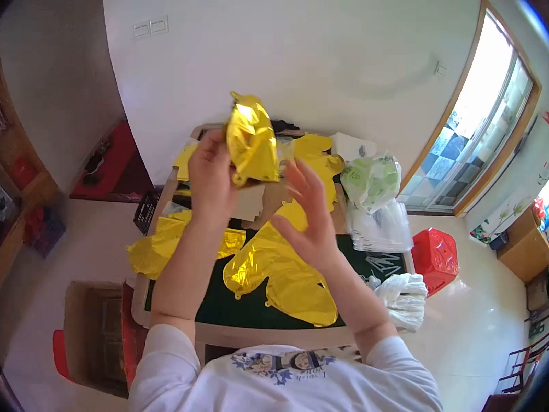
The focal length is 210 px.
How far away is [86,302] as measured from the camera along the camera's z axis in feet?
1.686

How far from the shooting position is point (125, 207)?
1.708m

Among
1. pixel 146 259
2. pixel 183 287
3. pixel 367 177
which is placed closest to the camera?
pixel 183 287

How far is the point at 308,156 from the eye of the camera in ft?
2.921

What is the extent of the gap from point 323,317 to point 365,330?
0.286 meters

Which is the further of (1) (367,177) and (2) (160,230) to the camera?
(1) (367,177)

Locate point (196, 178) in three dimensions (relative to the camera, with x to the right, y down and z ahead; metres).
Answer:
(-0.091, -0.032, 0.233)

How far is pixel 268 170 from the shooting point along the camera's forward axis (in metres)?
0.256

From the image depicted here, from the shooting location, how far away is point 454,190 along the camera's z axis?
1.865m

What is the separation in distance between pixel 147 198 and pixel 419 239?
1.938m

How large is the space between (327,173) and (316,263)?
0.647m

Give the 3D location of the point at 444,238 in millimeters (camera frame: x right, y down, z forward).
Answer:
(1133, 221, 1048)

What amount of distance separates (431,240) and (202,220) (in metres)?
1.297

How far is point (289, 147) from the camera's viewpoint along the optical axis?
93.0 centimetres

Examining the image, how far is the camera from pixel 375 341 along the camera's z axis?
0.952ft

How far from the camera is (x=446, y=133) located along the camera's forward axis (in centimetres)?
122.6

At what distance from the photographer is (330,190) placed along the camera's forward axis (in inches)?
32.29

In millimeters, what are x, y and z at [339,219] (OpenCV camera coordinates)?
(232, 50, 733)

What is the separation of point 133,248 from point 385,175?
966mm

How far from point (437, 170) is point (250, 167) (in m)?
2.044

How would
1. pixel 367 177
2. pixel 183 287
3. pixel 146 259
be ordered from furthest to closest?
pixel 367 177 > pixel 146 259 > pixel 183 287

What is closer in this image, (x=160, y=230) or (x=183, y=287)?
(x=183, y=287)

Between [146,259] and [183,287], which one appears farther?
[146,259]
